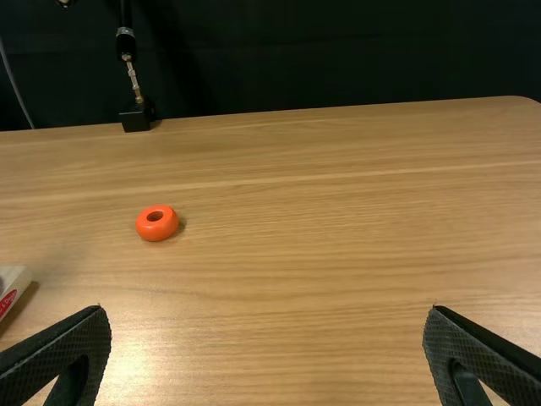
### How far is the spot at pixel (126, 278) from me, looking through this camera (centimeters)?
The camera is 30.2 cm from the spot at pixel (126, 278).

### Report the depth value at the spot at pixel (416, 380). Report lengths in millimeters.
Depth: 214 mm.

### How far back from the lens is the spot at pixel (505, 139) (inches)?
It's roughly 18.2 in from the lens.

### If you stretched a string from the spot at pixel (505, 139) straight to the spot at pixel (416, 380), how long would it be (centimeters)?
About 40.5 cm.

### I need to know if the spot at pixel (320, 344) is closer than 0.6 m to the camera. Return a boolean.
true

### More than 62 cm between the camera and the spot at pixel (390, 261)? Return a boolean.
false

